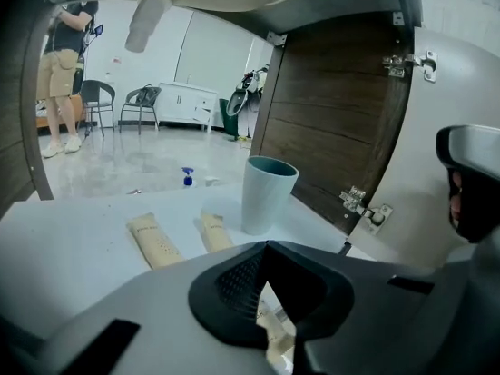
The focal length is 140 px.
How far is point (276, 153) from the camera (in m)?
0.440
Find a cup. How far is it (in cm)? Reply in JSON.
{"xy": [269, 194], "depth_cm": 18.2}
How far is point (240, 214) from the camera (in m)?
0.266
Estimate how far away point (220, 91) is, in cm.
275.7
